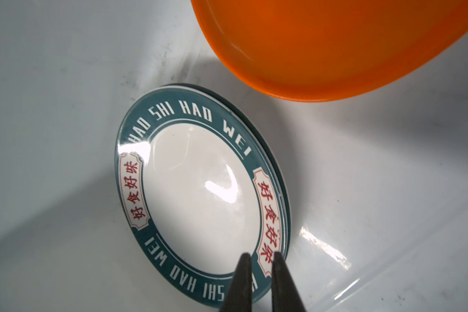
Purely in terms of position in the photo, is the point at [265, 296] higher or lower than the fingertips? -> lower
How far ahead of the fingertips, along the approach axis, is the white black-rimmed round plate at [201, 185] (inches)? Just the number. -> 3.7
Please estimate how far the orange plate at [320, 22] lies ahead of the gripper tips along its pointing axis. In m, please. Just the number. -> 0.050
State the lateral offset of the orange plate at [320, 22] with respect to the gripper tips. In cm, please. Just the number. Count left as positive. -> -3.1
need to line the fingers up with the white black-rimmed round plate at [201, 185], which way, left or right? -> left
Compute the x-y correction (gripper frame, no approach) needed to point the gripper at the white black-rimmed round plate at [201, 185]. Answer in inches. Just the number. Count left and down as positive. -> 1.9, 1.2
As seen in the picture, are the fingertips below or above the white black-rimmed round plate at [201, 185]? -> below
